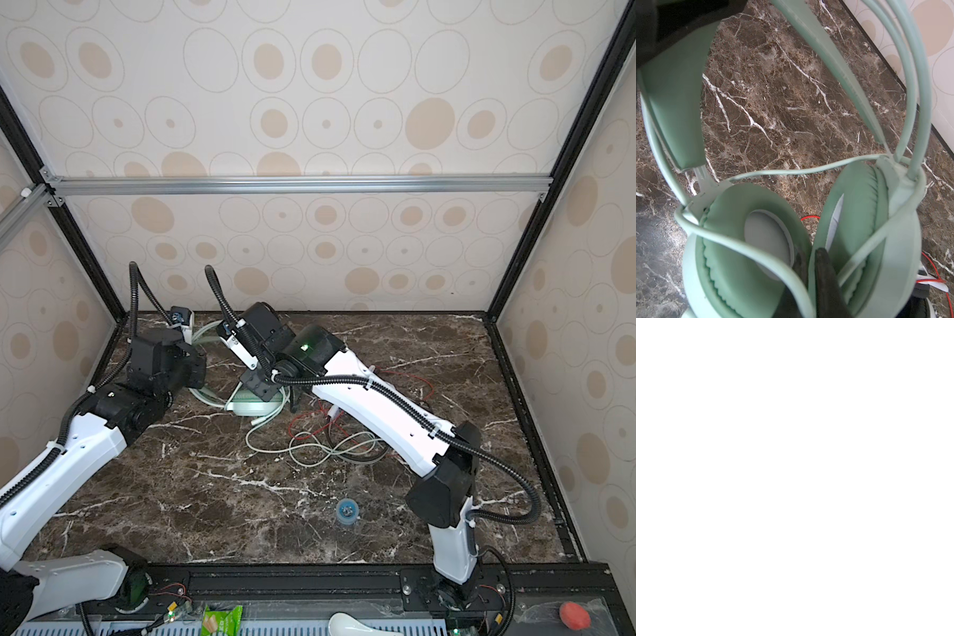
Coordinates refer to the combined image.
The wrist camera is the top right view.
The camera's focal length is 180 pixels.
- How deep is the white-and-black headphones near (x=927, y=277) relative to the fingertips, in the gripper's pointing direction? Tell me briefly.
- Approx. 111 millimetres.
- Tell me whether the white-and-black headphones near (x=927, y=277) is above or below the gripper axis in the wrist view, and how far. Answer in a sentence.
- Move 204 millimetres down.
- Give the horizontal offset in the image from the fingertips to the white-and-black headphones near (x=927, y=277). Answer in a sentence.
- It's 187 millimetres right.
